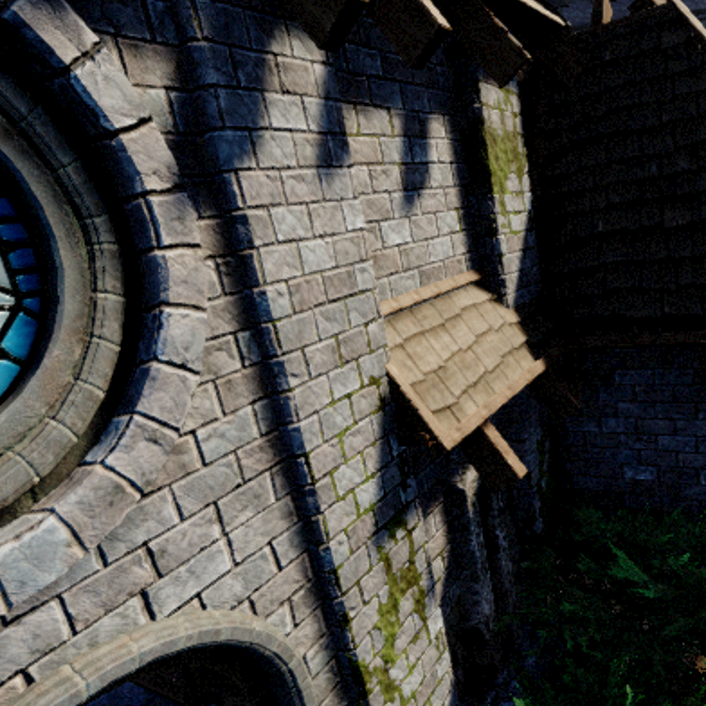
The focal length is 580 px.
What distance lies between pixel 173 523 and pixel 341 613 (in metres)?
1.28

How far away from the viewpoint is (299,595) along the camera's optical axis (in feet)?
10.7

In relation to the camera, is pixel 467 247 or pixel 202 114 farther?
pixel 467 247

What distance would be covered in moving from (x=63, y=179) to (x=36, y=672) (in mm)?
1909

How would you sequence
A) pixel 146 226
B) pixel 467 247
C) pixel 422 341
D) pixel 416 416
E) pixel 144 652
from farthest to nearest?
pixel 467 247
pixel 422 341
pixel 416 416
pixel 146 226
pixel 144 652

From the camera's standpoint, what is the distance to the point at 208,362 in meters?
2.89

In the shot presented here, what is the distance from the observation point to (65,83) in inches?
97.6

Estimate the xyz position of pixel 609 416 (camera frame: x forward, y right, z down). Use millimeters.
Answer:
(6096, 2876, 719)

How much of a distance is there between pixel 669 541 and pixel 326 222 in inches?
175

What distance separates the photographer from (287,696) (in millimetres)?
3076

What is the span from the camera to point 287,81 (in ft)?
10.6

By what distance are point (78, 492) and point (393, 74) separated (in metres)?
3.55

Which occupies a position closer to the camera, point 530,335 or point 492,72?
point 492,72

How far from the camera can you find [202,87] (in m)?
2.86

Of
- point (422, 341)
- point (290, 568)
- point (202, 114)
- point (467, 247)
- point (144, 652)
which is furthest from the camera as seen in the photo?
point (467, 247)

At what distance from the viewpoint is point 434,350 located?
4284 mm

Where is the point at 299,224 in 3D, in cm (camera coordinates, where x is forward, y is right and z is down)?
(325, -27, -69)

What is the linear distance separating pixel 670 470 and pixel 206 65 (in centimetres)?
570

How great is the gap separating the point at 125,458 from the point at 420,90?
362cm

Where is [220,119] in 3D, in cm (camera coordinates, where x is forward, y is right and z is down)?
(290, -60, -108)

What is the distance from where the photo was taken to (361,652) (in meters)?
3.48

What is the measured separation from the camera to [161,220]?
269 cm

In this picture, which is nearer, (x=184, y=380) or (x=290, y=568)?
(x=184, y=380)
